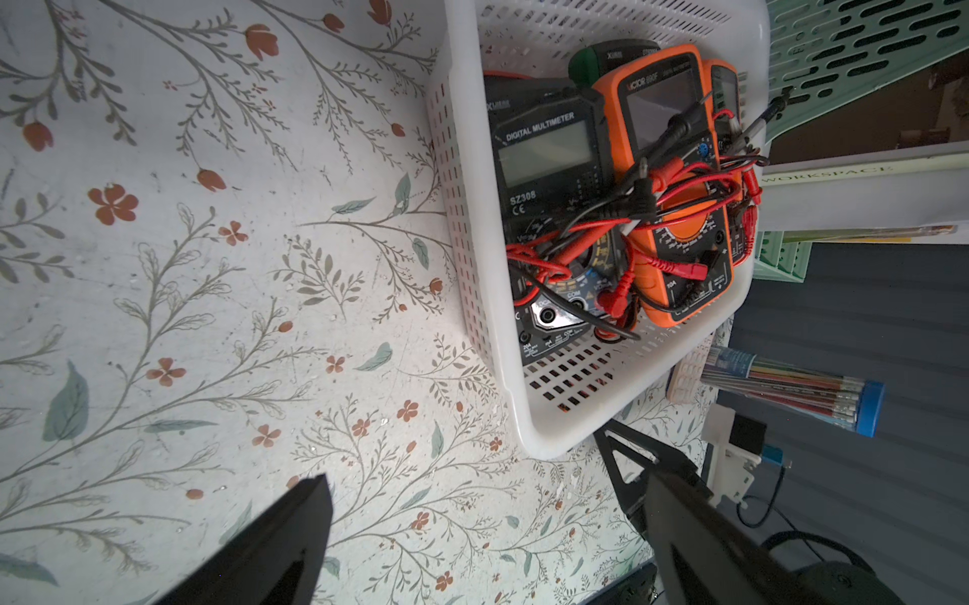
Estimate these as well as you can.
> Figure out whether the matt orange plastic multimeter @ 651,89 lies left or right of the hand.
right
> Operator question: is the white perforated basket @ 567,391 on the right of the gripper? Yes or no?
yes
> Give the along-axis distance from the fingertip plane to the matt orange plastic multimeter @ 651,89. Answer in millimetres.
194 millimetres
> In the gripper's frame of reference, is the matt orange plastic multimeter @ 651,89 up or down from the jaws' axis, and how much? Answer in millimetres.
up: 104 millimetres
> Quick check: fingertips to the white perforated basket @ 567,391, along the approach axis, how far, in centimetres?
13.3 centimetres
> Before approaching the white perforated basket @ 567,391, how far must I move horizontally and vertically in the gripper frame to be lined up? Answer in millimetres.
right: 61 millimetres, then down: 81 millimetres
